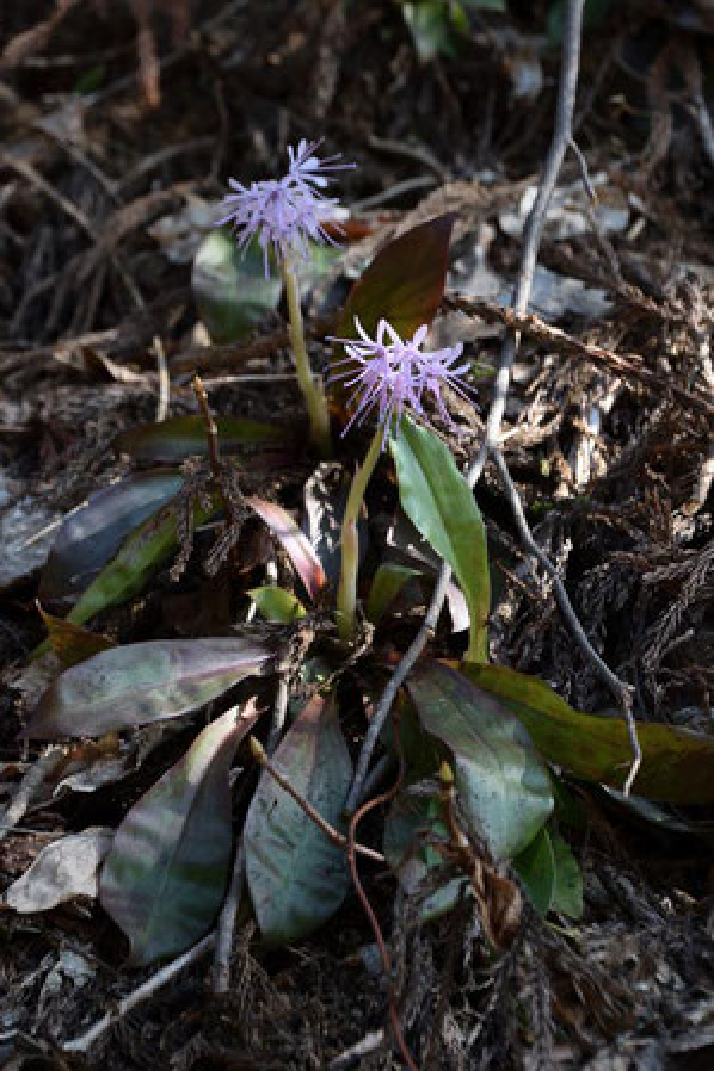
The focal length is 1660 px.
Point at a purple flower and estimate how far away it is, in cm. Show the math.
Position in the image: (397, 375)
Edges: (333, 375), (471, 389)
Span in pixels = √((471 − 333)² + (389 − 375)²) = 139 px
Real span ≈ 4.1 cm
Distance = focal length × real span / span in pixels = 1660 × 4.1 / 139 = 49.0 cm
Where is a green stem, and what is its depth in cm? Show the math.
Position in the image: (354, 540)
Edges: (340, 635), (378, 428)
Span in pixels = √((378 − 340)² + (635 − 428)²) = 210 px
Real span ≈ 7.1 cm
Distance = focal length × real span / span in pixels = 1660 × 7.1 / 210 = 56.1 cm
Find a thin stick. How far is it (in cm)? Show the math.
Position in the image: (574, 621)
Edges: (493, 452), (641, 764)
Span in pixels = √((641 − 493)² + (764 − 452)²) = 345 px
Real span ≈ 10.5 cm
Distance = focal length × real span / span in pixels = 1660 × 10.5 / 345 = 50.5 cm
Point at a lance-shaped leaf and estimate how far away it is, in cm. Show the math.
Position in the image: (177, 847)
Edges: (134, 962), (232, 709)
Span in pixels = √((232 − 134)² + (962 − 709)²) = 271 px
Real span ≈ 8.3 cm
Distance = focal length × real span / span in pixels = 1660 × 8.3 / 271 = 50.8 cm
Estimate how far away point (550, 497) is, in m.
0.609
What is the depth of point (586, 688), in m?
0.557
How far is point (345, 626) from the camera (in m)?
0.563
